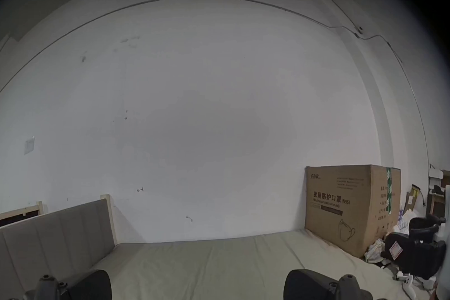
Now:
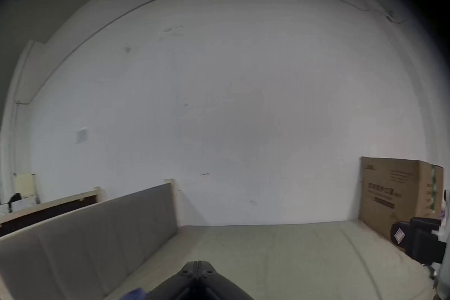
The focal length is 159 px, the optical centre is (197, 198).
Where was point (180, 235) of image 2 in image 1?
[114, 253]
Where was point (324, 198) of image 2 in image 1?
[265, 210]
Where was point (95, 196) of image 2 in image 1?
[37, 211]
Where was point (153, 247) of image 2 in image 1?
[85, 265]
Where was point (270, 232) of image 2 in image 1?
[206, 247]
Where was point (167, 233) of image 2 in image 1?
[101, 251]
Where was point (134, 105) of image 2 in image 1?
[78, 117]
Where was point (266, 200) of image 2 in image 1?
[202, 215]
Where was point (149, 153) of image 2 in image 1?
[87, 167]
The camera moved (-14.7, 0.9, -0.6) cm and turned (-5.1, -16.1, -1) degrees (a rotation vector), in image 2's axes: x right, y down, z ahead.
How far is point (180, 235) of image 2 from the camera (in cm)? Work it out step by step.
Match in image 1: (114, 253)
Lens distortion: too large to triangulate
Depth ≈ 106.5 cm
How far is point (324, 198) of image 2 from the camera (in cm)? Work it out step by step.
Match in image 1: (265, 210)
Lens distortion: too large to triangulate
Depth ≈ 90.5 cm
